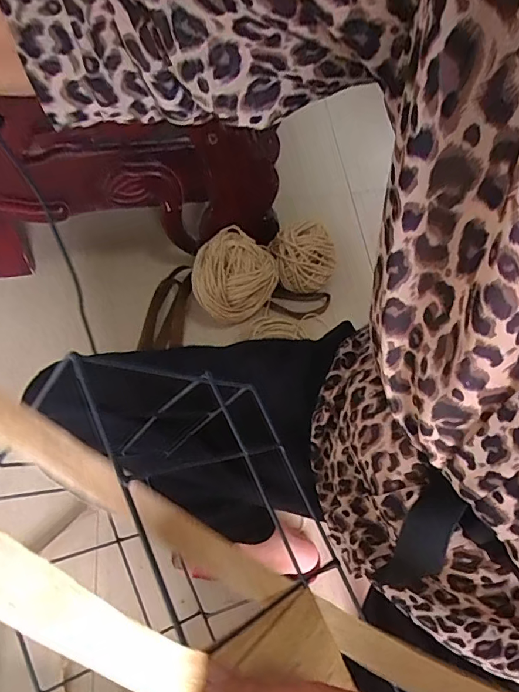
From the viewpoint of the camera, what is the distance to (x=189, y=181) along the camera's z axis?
3.279 ft

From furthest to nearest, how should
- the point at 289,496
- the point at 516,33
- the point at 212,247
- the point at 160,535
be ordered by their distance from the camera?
the point at 212,247
the point at 289,496
the point at 160,535
the point at 516,33

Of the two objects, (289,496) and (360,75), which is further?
(289,496)

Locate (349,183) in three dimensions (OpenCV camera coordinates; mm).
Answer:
(221, -372, 1200)

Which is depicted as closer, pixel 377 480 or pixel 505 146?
pixel 505 146

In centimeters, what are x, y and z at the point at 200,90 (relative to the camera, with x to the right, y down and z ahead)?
(-3.1, -13.4, 28.7)

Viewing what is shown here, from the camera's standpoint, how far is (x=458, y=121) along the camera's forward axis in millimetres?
185

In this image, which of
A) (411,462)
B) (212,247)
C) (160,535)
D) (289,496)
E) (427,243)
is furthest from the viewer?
(212,247)

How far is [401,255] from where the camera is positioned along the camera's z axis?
0.698 ft

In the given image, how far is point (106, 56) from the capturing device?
0.960ft

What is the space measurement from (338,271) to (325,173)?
27.4cm

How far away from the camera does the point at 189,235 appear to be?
109.4 centimetres

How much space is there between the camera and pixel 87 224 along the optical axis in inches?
42.82

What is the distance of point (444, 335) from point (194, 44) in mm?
198

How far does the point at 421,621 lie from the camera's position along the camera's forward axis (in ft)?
1.063

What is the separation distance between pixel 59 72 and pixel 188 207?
77.1 centimetres

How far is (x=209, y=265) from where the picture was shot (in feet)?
3.152

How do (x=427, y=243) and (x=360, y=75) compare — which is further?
(x=360, y=75)

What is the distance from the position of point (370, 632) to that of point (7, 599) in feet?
0.697

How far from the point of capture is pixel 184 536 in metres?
0.266

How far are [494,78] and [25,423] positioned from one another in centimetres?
24.8

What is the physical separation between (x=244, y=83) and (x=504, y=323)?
0.206m

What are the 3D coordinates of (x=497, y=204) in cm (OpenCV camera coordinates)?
(8.9, -5.0, 18.1)
